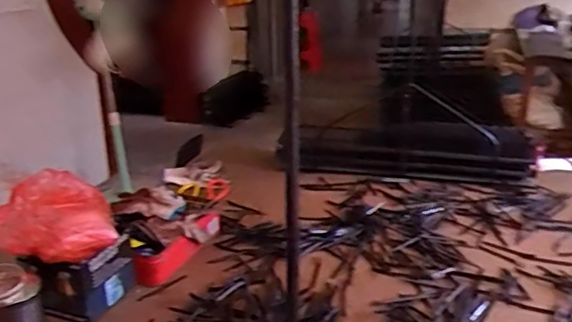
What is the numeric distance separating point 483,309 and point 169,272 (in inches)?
20.35

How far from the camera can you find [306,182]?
142.2cm

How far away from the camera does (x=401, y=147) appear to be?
1.403 meters

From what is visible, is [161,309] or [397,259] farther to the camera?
[397,259]

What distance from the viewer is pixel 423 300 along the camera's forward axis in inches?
36.98

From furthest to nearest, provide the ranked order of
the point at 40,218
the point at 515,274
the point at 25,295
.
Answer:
the point at 515,274 → the point at 40,218 → the point at 25,295

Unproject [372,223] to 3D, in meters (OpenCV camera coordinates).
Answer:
(0.172, 0.124, 1.161)

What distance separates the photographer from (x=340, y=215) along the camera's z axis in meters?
1.197

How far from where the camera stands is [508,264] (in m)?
1.061

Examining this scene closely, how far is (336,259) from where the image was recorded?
1050 millimetres

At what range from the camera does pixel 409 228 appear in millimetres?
1156

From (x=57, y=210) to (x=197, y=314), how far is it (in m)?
0.262

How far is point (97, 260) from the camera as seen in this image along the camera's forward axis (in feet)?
2.802

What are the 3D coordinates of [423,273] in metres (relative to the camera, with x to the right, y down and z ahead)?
(0.238, 0.195, 1.014)

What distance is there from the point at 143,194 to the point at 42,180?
27.9 centimetres

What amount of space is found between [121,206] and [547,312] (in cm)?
74.0

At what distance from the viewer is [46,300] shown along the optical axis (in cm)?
85.9

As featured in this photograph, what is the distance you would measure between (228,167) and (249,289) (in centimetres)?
61.4

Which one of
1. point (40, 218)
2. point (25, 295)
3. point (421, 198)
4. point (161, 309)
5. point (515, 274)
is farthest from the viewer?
point (421, 198)

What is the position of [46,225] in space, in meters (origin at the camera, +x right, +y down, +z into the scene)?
(-0.348, 0.094, 0.830)

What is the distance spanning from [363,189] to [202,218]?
419 millimetres

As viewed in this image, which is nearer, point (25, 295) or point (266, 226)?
point (25, 295)
